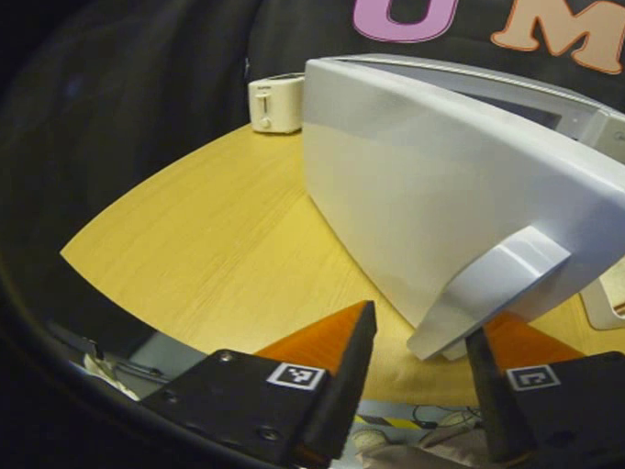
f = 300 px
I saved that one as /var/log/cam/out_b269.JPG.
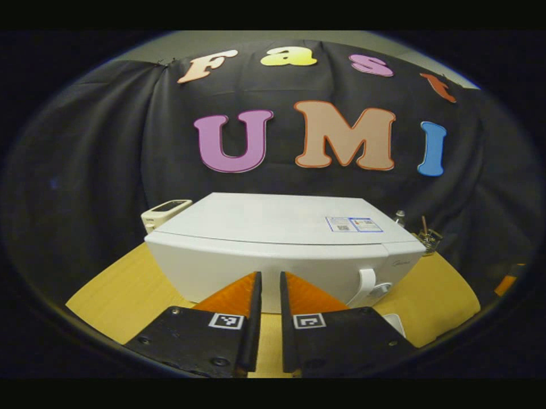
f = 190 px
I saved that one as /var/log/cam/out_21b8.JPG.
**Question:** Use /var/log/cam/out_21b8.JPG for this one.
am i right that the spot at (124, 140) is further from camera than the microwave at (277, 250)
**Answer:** Yes

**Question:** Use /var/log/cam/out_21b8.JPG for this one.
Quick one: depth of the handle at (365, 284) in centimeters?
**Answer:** 18.7 centimeters

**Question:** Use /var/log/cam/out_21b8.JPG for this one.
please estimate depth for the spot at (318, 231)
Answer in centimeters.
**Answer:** 24.3 centimeters

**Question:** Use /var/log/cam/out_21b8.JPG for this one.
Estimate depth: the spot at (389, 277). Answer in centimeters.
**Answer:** 21.1 centimeters

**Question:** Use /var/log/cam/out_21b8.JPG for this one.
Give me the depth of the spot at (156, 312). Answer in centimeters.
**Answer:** 27.6 centimeters

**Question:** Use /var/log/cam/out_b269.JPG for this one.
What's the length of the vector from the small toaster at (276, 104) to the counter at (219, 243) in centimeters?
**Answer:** 41.4 centimeters

